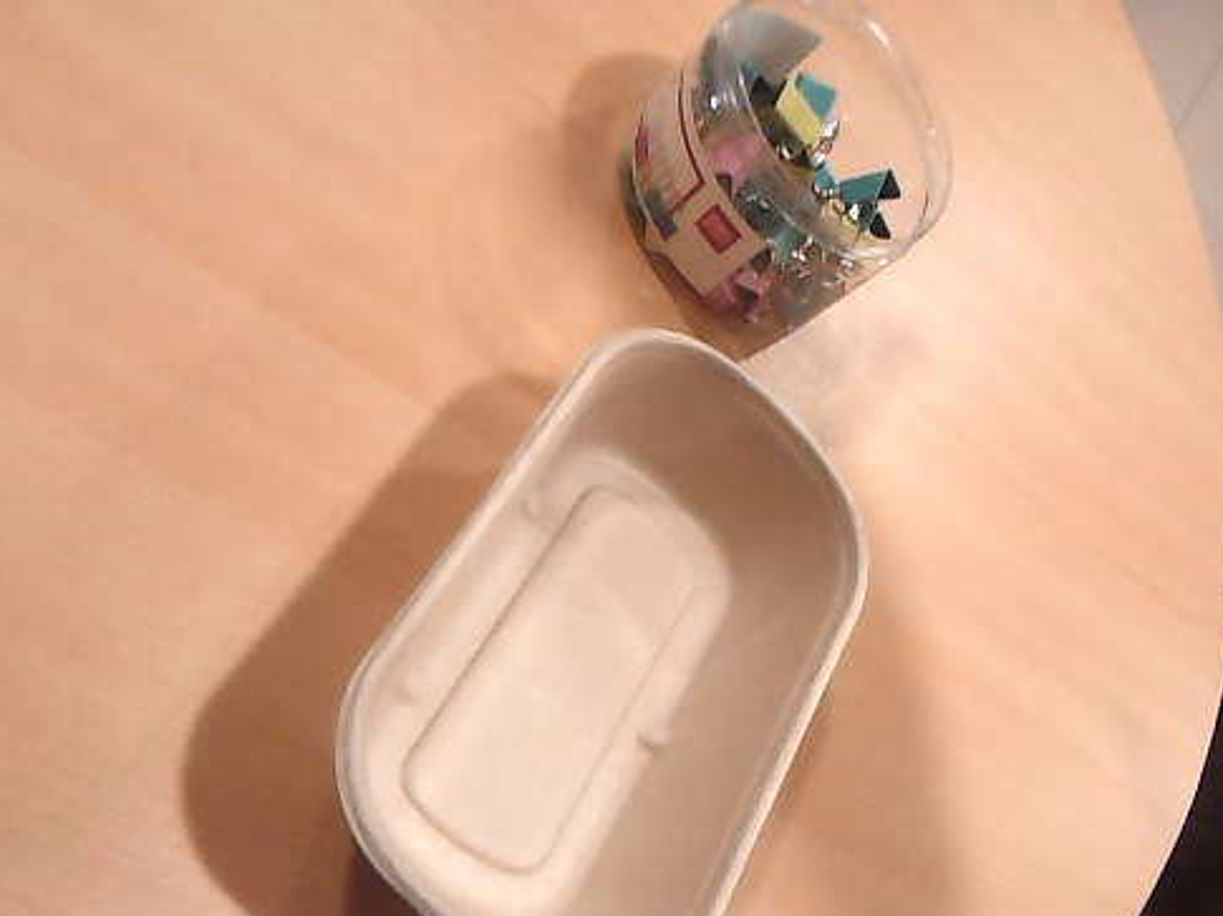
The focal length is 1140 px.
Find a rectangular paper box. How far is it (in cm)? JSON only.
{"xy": [606, 657], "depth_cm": 35.0}
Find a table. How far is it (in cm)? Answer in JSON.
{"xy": [102, 379], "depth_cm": 29.1}
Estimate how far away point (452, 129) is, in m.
0.369
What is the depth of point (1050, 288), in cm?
53.8
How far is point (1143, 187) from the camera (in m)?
0.608
